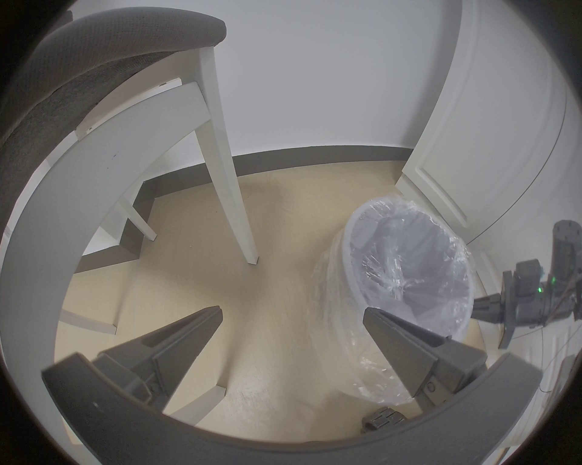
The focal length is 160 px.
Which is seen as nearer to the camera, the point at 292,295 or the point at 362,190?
the point at 292,295

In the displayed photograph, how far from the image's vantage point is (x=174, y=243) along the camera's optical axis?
0.425 meters

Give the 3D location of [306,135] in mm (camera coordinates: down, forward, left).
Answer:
(-384, 551, -58)

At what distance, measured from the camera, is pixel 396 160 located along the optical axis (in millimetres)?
791

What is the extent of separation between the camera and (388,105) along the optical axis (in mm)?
491

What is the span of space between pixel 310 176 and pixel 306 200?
0.475ft

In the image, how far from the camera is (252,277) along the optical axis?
0.389 metres

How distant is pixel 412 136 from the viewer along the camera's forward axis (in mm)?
653

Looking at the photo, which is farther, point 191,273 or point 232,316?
point 191,273

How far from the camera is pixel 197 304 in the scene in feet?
1.108

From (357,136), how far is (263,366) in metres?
0.882

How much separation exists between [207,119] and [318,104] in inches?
20.51

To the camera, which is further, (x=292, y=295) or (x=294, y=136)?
(x=294, y=136)

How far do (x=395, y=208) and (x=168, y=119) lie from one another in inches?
12.07

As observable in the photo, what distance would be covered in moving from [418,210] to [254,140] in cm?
54.5

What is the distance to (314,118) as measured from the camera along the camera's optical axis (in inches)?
19.65

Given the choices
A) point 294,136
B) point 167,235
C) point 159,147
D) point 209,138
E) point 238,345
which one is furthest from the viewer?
point 294,136

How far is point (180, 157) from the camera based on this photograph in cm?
45.8

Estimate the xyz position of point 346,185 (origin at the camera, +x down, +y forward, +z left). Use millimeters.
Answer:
(-198, 612, -231)

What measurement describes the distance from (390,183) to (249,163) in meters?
0.648

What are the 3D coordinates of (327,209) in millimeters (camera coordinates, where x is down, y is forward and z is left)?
(-83, 533, -127)

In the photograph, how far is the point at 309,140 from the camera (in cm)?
57.4

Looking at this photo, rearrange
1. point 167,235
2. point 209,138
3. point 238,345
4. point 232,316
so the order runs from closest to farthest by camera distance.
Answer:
point 209,138 → point 238,345 → point 232,316 → point 167,235
